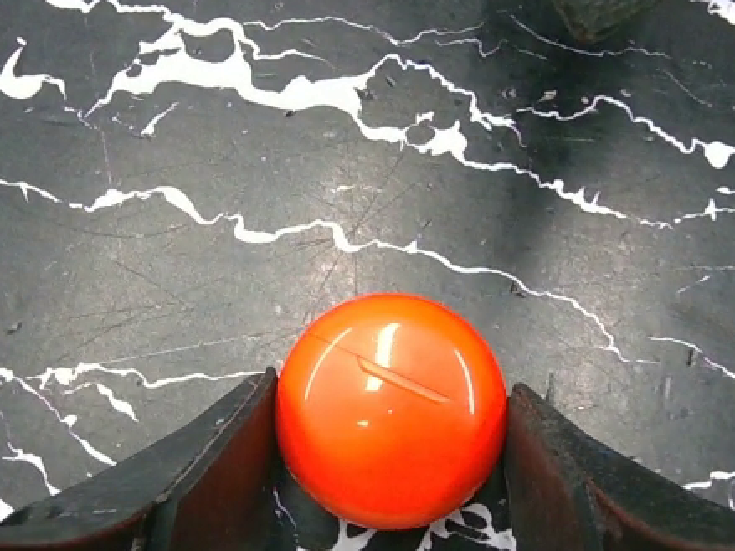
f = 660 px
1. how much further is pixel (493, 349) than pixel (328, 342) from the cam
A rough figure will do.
About 2 centimetres
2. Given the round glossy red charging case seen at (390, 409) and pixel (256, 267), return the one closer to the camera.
The round glossy red charging case seen at (390, 409)
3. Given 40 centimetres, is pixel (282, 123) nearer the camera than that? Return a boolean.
True
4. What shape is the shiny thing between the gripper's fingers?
Round, with a smooth outline
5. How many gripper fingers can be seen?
Two gripper fingers can be seen.
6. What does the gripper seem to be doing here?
It seems to be grasping or about to grasp a glossy orange-red object on a marbled surface.
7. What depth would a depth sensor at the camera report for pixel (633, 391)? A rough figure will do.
About 15 centimetres
